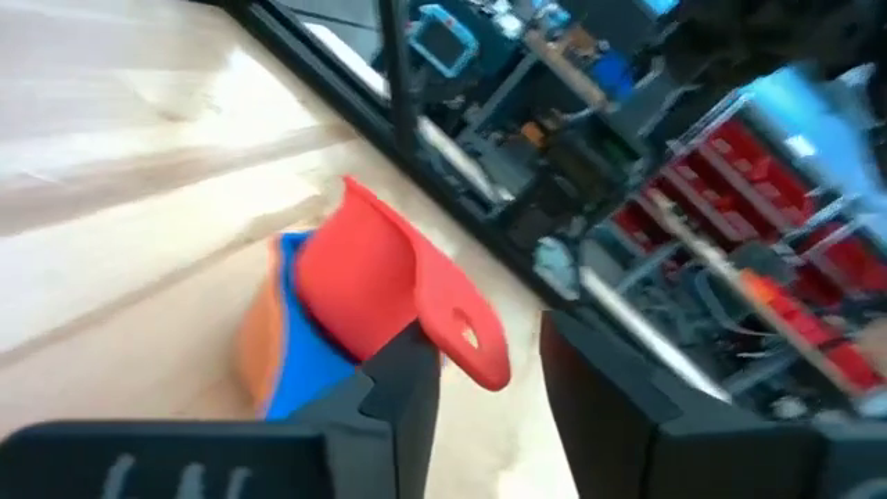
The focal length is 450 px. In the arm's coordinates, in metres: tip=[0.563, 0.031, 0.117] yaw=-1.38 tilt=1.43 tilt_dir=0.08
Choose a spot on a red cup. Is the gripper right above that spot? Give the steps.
Red cup: at (363, 277)
Spot straight below the gripper: below the image
Error right in the image ≈ -0.024 m
Error up in the image ≈ 0.032 m
Image right, in the arm's axes = (cos(yaw), sin(yaw)) = (cos(-1.38), sin(-1.38)) = (0.190, -0.982)
Image up, in the arm's axes = (-sin(yaw), cos(yaw)) = (0.982, 0.190)
Move = error right · image right + error up · image up = -0.024 · (0.190, -0.982) + 0.032 · (0.982, 0.190) = (0.027, 0.030) m
Target = tip + move = (0.563, 0.031) + (0.027, 0.030) = (0.590, 0.061) m
Length of the move = √(0.027² + 0.030²) = 0.040 m
Lined up (within 0.02 m)? 0.040 ≥ 0.02, so no
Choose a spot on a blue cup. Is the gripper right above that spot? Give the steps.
Blue cup: at (300, 352)
Spot straight below the gripper: below the image
Error right in the image ≈ -0.027 m
Error up in the image ≈ 0.025 m
Image right, in the arm's axes = (cos(yaw), sin(yaw)) = (cos(-1.38), sin(-1.38)) = (0.190, -0.982)
Image up, in the arm's axes = (-sin(yaw), cos(yaw)) = (0.982, 0.190)
Move = error right · image right + error up · image up = -0.027 · (0.190, -0.982) + 0.025 · (0.982, 0.190) = (0.019, 0.031) m
Target = tip + move = (0.563, 0.031) + (0.019, 0.031) = (0.582, 0.062) m
Length of the move = √(0.019² + 0.031²) = 0.036 m
Lined up (within 0.02 m)? 0.036 ≥ 0.02, so no
